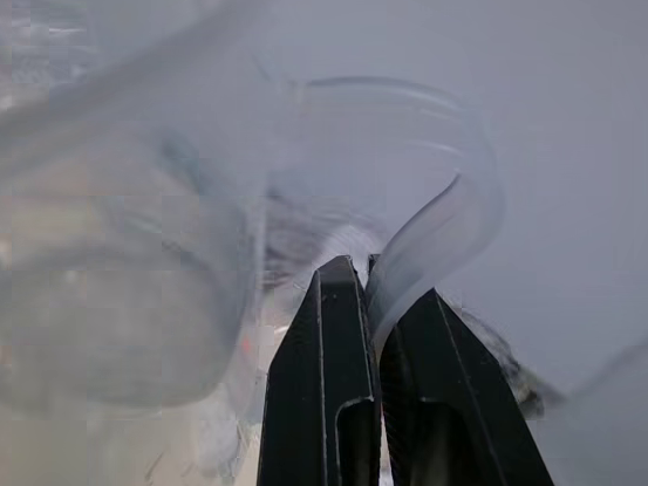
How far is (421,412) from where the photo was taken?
6.2 cm

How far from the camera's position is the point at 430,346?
6.8 cm

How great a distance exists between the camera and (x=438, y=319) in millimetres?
72

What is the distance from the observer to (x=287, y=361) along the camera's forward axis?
66 mm

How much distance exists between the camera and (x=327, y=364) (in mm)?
64

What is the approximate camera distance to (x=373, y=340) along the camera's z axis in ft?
0.227

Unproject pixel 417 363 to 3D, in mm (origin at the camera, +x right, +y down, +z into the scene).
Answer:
(13, 17, 65)

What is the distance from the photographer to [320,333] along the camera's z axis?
6.9 centimetres

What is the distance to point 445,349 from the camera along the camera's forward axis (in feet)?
0.224

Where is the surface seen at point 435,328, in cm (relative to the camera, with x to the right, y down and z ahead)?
(1.7, 1.3, 7.1)

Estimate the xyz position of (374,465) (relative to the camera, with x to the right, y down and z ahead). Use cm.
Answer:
(0.8, 3.3, 6.8)

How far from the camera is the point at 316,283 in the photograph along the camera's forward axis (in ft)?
0.257
